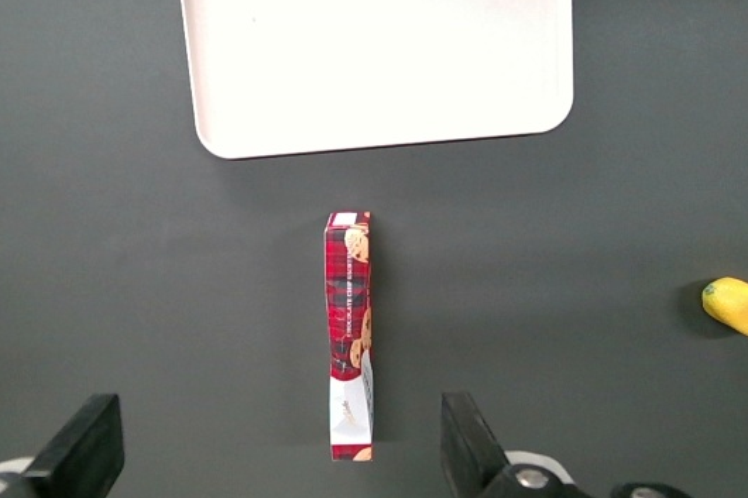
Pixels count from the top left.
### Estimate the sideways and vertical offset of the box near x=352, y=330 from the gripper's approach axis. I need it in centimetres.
4.5 cm to the right, then 10.0 cm down.

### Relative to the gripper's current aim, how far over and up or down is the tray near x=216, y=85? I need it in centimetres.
8.5 cm to the left, then 12.0 cm up.

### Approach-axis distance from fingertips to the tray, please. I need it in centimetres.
40.6 cm.

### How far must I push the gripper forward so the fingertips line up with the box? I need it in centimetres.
31.2 cm.

